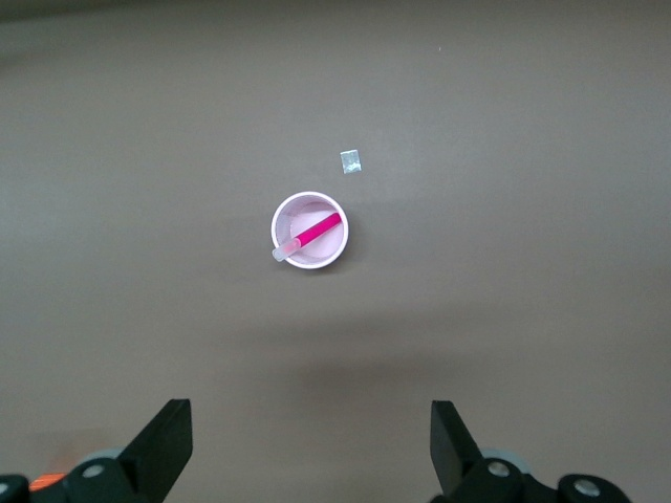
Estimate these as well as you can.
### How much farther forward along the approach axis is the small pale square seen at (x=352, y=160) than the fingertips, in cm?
41.1

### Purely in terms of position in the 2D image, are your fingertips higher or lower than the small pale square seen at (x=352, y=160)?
lower

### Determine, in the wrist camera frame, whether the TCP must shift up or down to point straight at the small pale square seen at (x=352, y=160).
up

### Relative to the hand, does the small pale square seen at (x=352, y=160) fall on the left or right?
right

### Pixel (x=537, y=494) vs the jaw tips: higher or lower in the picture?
lower

